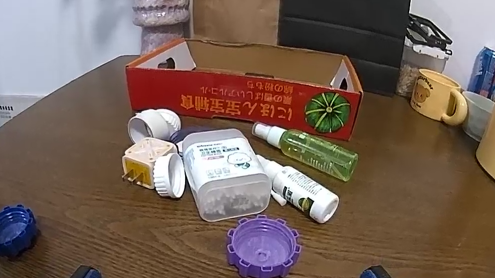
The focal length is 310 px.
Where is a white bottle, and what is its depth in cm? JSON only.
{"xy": [292, 185], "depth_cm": 26.8}
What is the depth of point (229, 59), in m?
0.583
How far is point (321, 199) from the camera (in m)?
0.251
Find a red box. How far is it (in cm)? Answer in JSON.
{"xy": [306, 90], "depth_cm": 36.2}
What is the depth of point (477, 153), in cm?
37.2
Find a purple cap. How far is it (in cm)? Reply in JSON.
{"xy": [262, 248], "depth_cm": 22.6}
